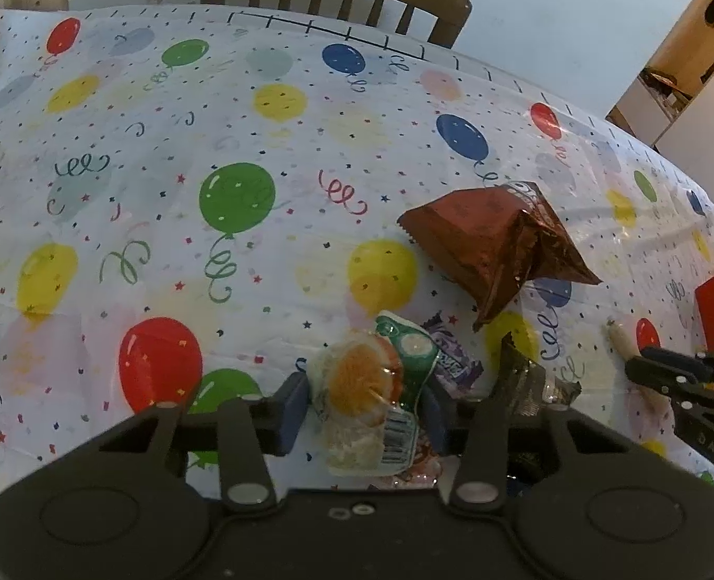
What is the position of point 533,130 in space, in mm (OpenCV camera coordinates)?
(167, -152, 322)

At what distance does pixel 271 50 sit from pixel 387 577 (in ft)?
1.145

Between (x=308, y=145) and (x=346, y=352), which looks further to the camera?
(x=308, y=145)

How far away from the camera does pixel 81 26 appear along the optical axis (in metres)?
0.248

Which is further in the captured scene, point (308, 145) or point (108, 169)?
point (308, 145)

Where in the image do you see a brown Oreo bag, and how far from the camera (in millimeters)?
(492,244), 173 millimeters

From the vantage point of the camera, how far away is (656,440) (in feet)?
0.644

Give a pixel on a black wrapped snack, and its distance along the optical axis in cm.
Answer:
[523, 383], 16.8 cm

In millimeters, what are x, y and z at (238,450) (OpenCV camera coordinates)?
(-25, 33, 74)

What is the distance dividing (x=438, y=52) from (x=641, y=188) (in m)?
0.271

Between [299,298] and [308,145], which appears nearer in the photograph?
[299,298]

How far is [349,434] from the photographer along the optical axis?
12.5 cm

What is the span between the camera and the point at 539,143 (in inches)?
12.32

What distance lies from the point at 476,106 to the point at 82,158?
319 millimetres

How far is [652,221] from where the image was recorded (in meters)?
0.318

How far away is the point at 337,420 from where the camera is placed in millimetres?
126

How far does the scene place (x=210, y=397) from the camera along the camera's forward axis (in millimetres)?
154

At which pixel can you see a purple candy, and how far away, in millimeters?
[451,358], 181 millimeters

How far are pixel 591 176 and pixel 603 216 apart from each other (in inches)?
2.11

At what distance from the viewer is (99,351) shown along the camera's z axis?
0.146m
